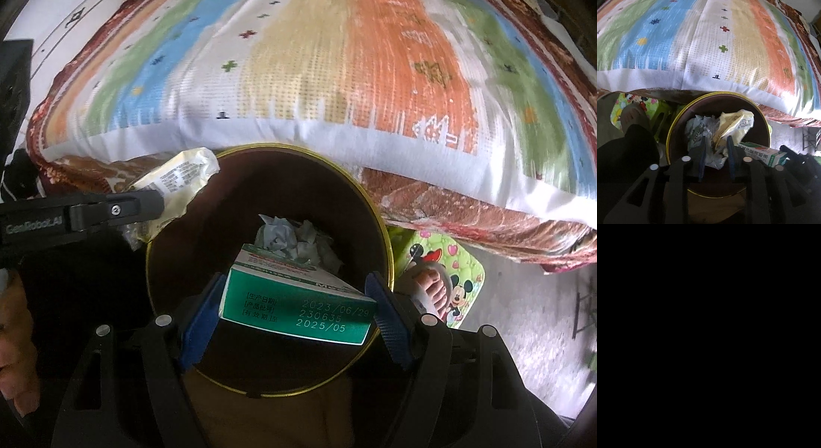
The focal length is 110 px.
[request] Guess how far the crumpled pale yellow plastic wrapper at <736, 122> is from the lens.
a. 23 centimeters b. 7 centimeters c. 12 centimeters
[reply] c
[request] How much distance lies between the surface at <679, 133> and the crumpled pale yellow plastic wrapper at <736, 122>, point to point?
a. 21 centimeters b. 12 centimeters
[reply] b
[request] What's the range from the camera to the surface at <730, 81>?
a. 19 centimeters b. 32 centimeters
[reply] a
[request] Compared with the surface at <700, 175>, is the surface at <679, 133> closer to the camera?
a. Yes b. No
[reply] b
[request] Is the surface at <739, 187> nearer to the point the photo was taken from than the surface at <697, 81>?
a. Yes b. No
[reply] b
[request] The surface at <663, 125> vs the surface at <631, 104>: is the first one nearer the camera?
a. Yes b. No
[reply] b
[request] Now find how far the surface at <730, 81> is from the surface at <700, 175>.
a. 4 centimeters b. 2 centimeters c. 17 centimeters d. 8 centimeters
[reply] c
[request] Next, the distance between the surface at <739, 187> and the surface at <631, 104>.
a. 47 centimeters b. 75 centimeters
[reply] a
